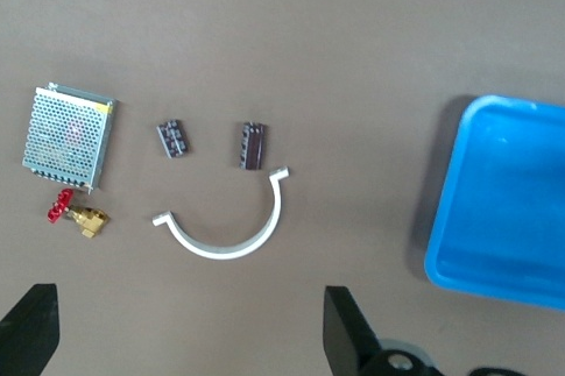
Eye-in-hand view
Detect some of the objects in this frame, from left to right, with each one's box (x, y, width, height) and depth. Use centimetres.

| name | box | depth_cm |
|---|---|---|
| brass valve | [48, 189, 60, 50] | 63.0 |
| white curved handle | [153, 166, 136, 94] | 63.3 |
| black terminal block | [157, 119, 32, 39] | 60.2 |
| black terminal block | [240, 122, 27, 48] | 59.9 |

